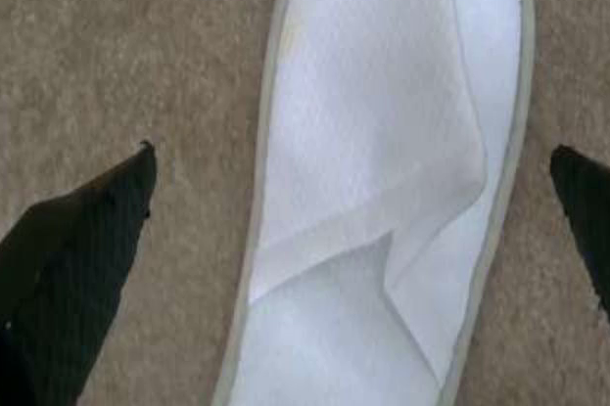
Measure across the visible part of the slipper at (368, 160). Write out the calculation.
Actual size ≈ 11.0 cm
Endpoints: (257, 141), (512, 186)
Size in the image = √((512 − 257)² + (186 − 141)²) = 259 px
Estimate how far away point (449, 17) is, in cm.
17.6
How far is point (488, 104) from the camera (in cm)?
19.3
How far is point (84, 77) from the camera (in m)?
0.231
